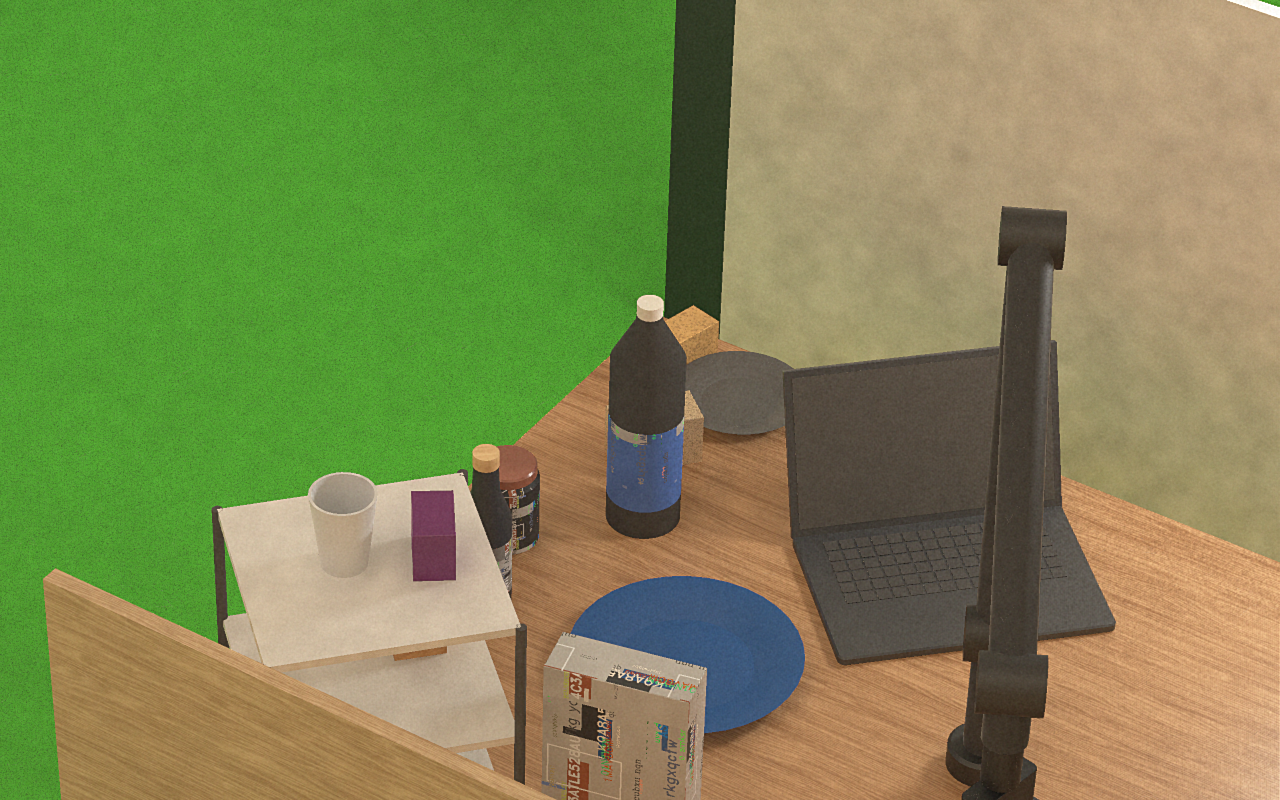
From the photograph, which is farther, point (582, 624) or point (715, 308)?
point (715, 308)

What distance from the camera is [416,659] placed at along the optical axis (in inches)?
169.86

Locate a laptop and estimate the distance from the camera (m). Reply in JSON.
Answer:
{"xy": [914, 504], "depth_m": 4.745}

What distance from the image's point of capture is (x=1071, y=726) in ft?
14.75

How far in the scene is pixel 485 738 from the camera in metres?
4.22

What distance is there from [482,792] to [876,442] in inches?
39.58

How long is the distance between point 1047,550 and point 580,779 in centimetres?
71.8

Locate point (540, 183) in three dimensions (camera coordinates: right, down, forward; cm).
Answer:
(-16.7, -36.3, 679.4)

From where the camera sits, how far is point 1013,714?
388.5cm

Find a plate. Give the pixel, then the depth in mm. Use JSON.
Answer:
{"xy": [738, 391], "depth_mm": 4956}

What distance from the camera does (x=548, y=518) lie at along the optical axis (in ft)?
15.61

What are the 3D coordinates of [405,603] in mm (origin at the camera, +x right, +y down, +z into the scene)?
(-241, 209, 4157)

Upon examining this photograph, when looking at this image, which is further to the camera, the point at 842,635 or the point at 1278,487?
the point at 1278,487

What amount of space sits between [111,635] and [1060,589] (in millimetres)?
1180

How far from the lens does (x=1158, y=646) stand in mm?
4607

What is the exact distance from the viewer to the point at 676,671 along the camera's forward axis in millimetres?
4219

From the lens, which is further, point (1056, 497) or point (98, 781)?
point (1056, 497)

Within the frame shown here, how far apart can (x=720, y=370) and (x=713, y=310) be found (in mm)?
1383

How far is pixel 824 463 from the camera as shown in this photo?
4708 millimetres
